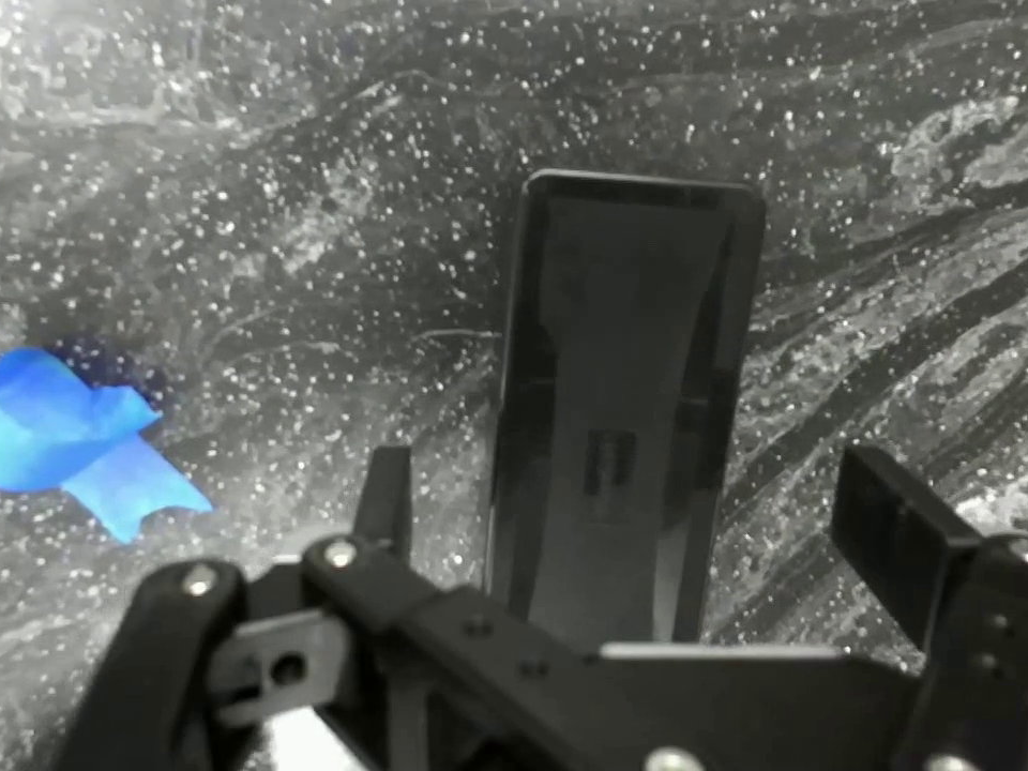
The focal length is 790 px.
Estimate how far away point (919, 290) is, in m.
0.179
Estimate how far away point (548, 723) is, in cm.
7.5
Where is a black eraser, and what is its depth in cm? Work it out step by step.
Position in the image: (629, 364)
Edges: (501, 395), (731, 425)
Size in the image = sqrt((731 - 501)^2 + (425 - 395)^2) = 232 px
Physical size: about 5.5 cm
Depth = focal length * physical size / size in the image = 790 * 5.5 / 232 = 18.7 cm
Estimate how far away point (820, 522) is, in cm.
19.3
